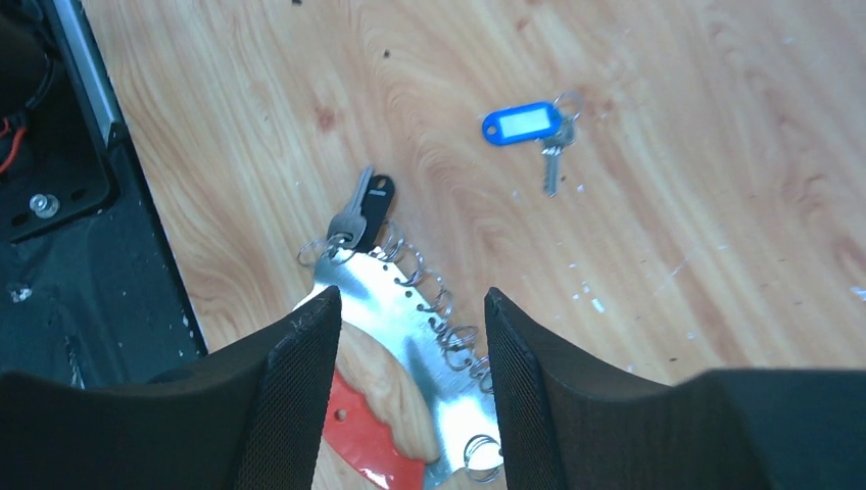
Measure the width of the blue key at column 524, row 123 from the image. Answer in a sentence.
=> The true width of the blue key at column 524, row 123 is 22 mm.
